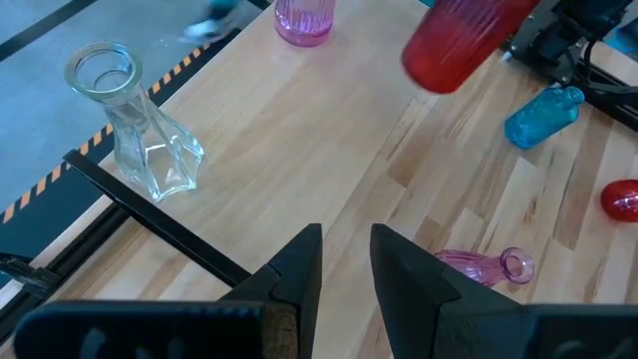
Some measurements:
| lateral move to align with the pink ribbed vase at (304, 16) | left 0.028 meters |
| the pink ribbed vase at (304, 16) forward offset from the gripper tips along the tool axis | 0.269 meters |
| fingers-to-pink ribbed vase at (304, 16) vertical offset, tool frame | up 0.102 meters |
